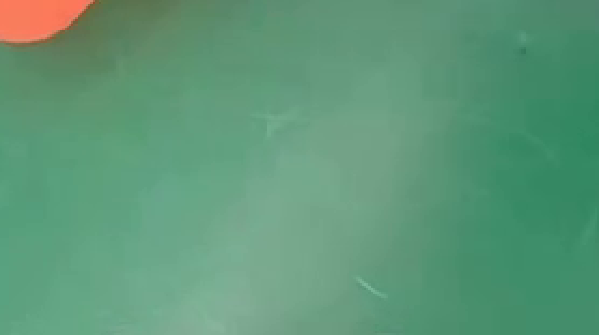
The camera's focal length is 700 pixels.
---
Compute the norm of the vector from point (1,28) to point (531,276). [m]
0.163 meters.
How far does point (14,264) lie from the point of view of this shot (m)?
0.174 meters.
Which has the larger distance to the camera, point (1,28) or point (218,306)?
Point (1,28).
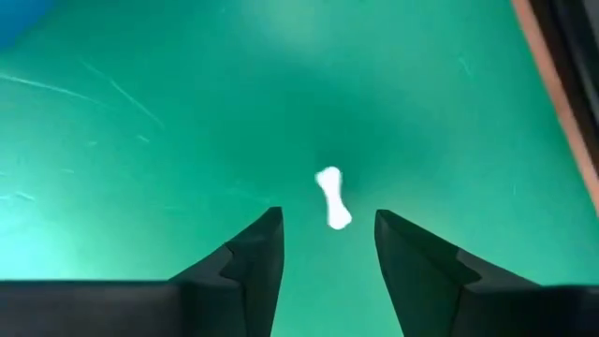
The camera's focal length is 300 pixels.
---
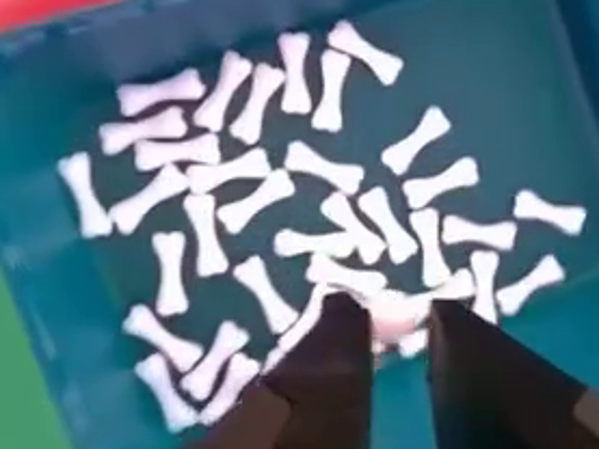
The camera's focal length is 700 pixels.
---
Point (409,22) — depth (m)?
0.225 meters.
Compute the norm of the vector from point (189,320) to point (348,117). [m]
0.081 meters.
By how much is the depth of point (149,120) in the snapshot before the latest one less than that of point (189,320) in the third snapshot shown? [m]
0.104 meters.
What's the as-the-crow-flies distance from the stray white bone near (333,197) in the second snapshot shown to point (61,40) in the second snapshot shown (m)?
0.115 meters.
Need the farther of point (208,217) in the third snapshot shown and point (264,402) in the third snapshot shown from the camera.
Point (208,217) in the third snapshot shown.
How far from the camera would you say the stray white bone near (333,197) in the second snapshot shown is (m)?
0.125 meters.
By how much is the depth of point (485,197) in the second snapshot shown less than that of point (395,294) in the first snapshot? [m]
0.055 meters.
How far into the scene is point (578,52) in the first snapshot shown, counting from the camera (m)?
0.221 meters.
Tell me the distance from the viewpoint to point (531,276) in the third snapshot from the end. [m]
0.186 meters.
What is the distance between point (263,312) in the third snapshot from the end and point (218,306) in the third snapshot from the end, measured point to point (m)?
0.012 meters.
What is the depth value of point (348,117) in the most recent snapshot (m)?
0.223 meters.
